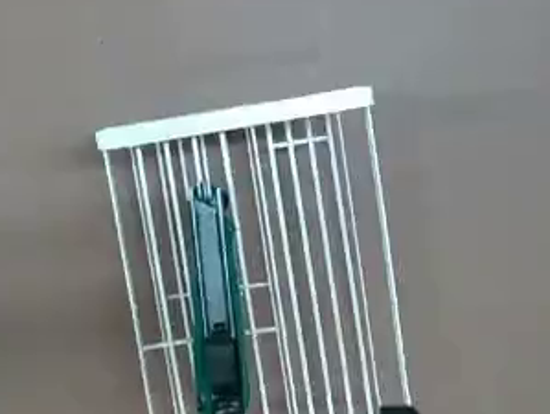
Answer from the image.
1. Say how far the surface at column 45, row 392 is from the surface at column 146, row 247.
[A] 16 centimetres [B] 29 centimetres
A
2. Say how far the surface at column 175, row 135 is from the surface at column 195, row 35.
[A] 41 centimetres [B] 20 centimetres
B
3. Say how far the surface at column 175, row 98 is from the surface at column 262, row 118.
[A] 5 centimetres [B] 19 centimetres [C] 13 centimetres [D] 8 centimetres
B
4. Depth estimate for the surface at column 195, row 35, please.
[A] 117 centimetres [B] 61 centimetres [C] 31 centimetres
B
